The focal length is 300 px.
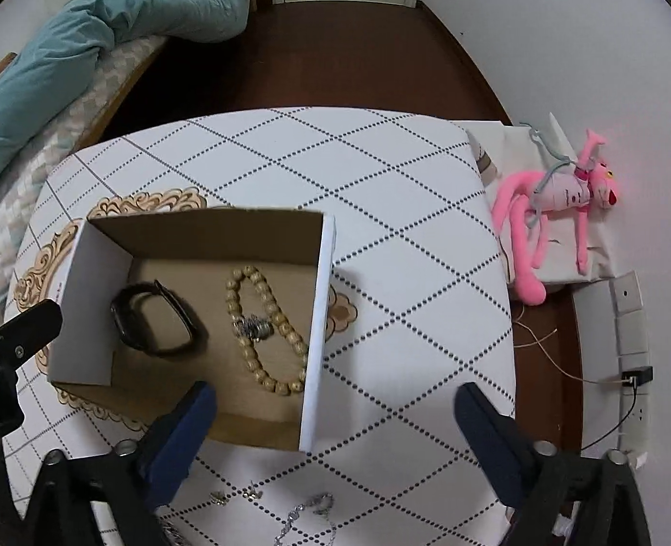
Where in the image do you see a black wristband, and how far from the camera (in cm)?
(154, 323), 19.9 cm

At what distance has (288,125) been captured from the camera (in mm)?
271

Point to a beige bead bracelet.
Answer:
[267, 328]

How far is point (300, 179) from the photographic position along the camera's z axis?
24.7cm

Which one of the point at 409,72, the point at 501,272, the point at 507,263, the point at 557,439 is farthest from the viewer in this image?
the point at 409,72

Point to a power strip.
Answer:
(631,330)

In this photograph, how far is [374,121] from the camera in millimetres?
276

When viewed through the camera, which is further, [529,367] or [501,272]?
[529,367]

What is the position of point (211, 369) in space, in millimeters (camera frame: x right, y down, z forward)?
(-88, 67, 190)

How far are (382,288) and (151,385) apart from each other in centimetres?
19.1

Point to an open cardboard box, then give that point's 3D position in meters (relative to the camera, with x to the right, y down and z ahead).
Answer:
(202, 231), at (-0.086, -0.028, 0.178)

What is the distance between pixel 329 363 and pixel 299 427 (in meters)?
0.049

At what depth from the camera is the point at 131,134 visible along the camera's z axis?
27.6 centimetres

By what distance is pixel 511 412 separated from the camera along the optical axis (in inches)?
7.17

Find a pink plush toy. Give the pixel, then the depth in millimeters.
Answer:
(558, 204), 501 millimeters

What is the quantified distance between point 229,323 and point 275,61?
1259mm

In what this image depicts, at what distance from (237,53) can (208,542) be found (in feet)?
5.149

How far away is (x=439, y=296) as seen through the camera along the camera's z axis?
214 mm

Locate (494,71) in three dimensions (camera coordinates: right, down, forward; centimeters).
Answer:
(60.2, -79.1, 82.5)

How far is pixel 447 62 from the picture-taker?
106.8cm

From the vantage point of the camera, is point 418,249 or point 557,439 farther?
point 557,439

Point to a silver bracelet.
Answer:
(305, 535)

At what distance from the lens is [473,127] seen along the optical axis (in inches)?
23.46
